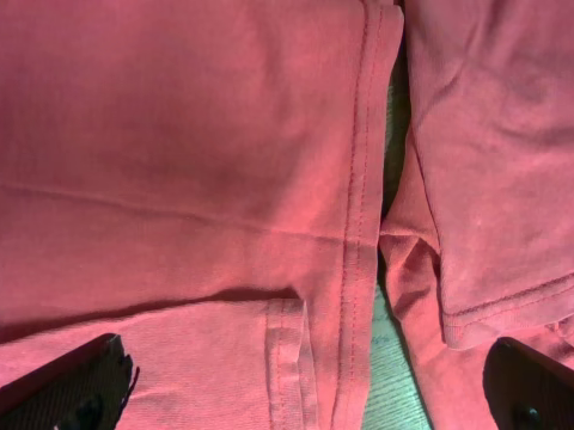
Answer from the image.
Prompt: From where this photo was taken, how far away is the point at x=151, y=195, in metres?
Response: 0.165

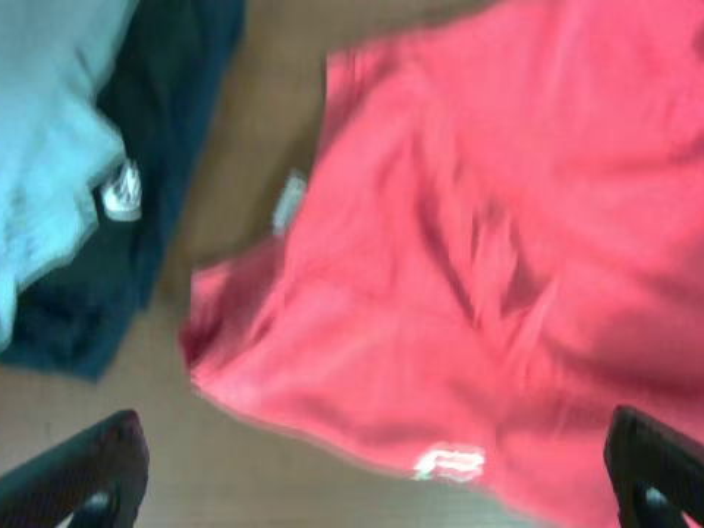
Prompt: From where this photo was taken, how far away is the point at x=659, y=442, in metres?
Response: 0.076

